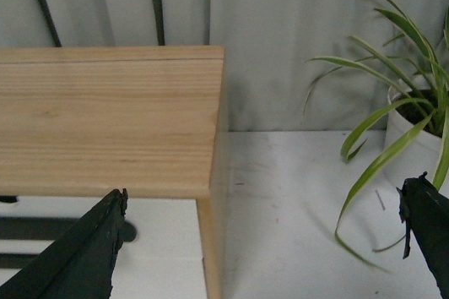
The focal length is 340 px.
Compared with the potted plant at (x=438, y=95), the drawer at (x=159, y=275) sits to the left in the photo.
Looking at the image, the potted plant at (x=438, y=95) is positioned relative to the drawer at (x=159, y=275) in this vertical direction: up.
